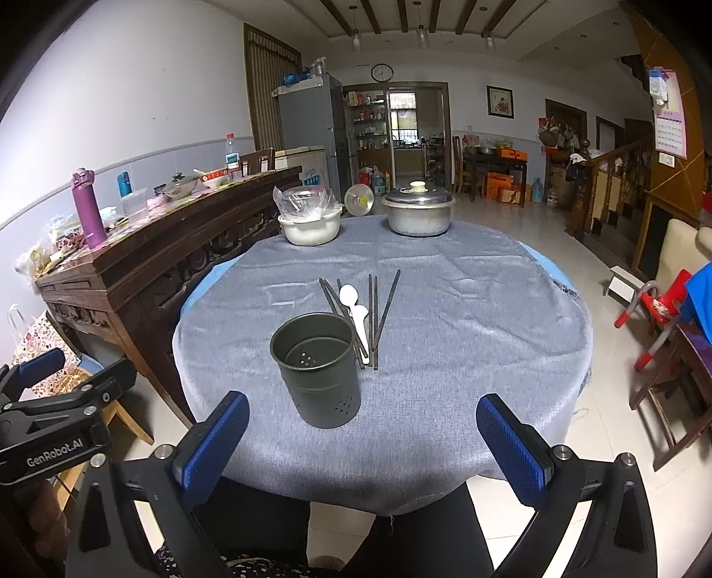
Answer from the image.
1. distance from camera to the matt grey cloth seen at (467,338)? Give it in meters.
About 0.378 m
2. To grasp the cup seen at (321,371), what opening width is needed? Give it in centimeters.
About 7.3 cm
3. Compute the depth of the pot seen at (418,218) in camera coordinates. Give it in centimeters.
About 68.3 cm
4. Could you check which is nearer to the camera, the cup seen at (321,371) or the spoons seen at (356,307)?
The cup
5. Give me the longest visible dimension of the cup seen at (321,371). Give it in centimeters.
About 12.4 cm
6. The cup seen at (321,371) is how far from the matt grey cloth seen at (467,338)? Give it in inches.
About 9.6 in
